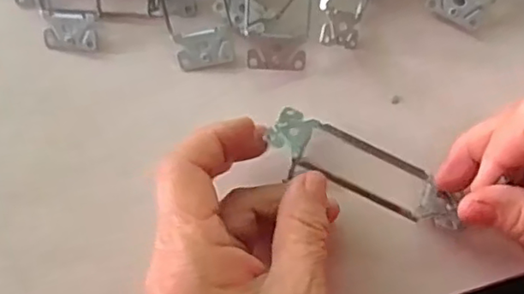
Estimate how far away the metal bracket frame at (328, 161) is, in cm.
31.1
